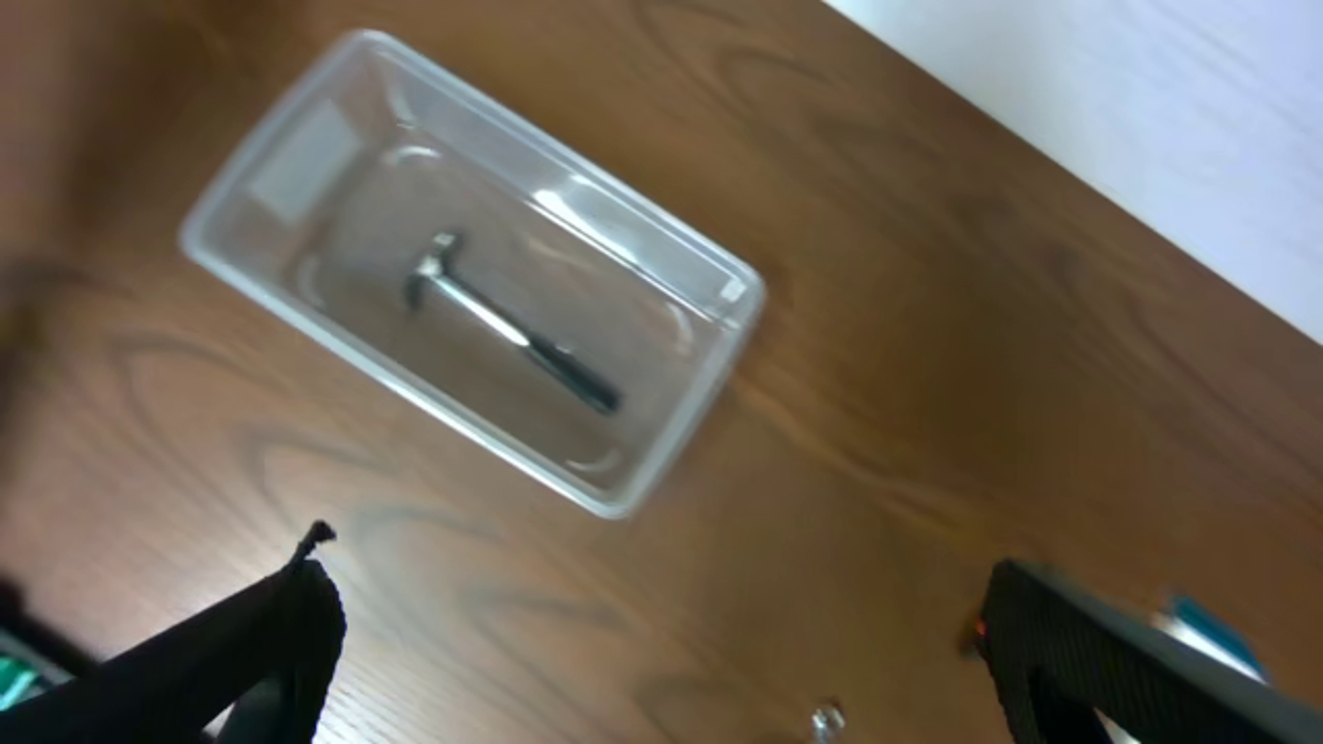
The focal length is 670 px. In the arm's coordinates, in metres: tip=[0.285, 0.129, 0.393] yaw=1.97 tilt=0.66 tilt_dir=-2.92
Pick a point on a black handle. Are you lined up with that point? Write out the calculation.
Black handle: at (586, 383)
Where the gripper would land if it went straight down: (579, 534)
Gap right in the picture ~ 0.001 m
Gap up in the picture ~ 0.111 m
Picture right, in the arm's axes = (cos(yaw), sin(yaw)) = (cos(1.97), sin(1.97)) = (-0.389, 0.921)
Picture up, in the arm's axes = (-sin(yaw), cos(yaw)) = (-0.921, -0.389)
Move = gap right * picture right + gap up * picture up = 0.001 * (-0.389, 0.921) + 0.111 * (-0.921, -0.389) = (-0.103, -0.042) m
New position = tip + move = (0.285, 0.129) + (-0.103, -0.042) = (0.182, 0.087) m
Distance to move = sqrt((-0.103)**2 + (-0.042)**2) = 0.111 m
Lined up (within 0.02 m)? 0.111 >= 0.02, so no
